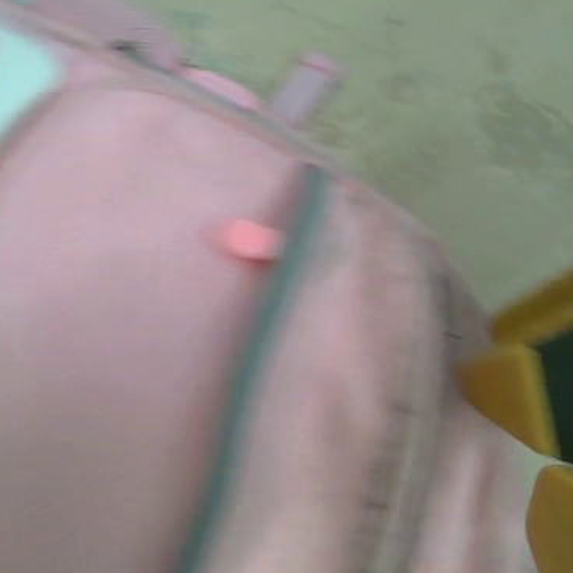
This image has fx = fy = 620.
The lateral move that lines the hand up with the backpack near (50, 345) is 0.053 metres left.
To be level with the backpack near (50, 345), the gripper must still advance 0.075 metres.
